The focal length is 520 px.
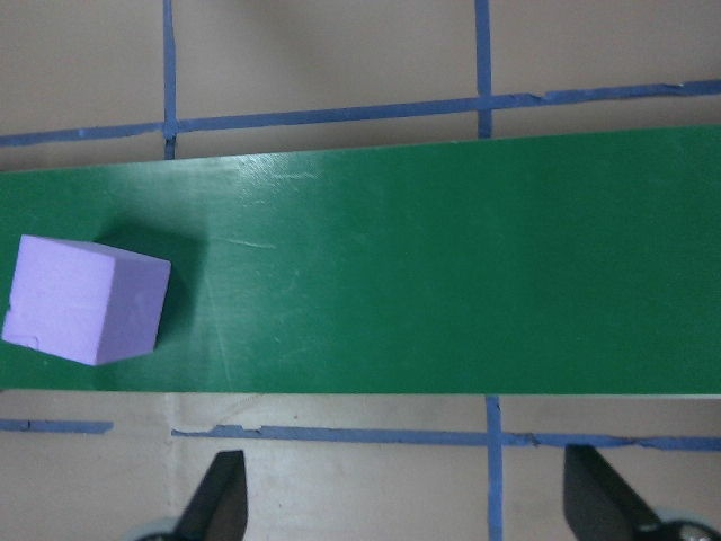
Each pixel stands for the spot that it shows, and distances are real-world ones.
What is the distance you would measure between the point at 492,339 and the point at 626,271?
0.277 feet

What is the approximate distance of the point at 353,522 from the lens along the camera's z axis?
1.299ft

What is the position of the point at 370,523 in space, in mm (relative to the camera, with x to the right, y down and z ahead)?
(4, 192, 394)

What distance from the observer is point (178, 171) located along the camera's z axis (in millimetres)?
337

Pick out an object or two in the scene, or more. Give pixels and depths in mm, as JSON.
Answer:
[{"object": "purple block", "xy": [88, 300], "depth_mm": 285}]

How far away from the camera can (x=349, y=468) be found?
396 millimetres

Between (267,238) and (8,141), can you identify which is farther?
(8,141)

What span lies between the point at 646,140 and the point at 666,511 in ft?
0.834

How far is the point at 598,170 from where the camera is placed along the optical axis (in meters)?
0.296

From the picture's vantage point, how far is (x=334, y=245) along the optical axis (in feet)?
1.058

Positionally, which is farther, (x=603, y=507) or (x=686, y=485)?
(x=686, y=485)

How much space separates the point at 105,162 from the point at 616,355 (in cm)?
39.9

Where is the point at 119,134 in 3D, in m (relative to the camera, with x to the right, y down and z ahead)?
(-0.198, -0.109, 0.420)

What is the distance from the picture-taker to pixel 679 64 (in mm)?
350

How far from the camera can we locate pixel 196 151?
0.408 meters

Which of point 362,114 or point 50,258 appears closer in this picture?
point 50,258

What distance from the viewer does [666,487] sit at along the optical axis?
14.11 inches

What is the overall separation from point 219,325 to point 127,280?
6.3cm
